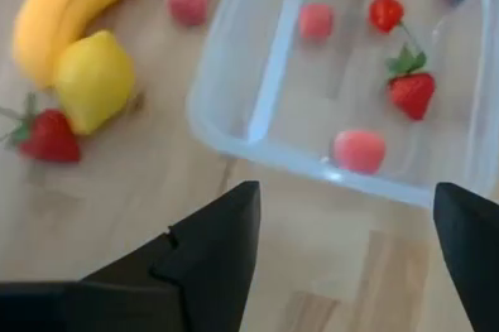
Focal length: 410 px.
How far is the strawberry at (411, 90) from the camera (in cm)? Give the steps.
Real size ≈ 4.5 cm
Opposite edges: (411, 53), (411, 119)
Size in the image = 119 - 53 = 66 px
Distance from the camera = focal length · real size / size in the image = 410 · 4.5 / 66 = 28.0 cm
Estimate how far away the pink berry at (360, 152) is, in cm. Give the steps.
Real size ≈ 3.3 cm
Opposite edges: (334, 152), (384, 152)
Size in the image = 384 - 334 = 50 px
Distance from the camera = focal length · real size / size in the image = 410 · 3.3 / 50 = 27.1 cm
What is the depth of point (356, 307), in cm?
26.0
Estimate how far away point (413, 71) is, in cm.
28.4
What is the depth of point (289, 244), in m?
0.26
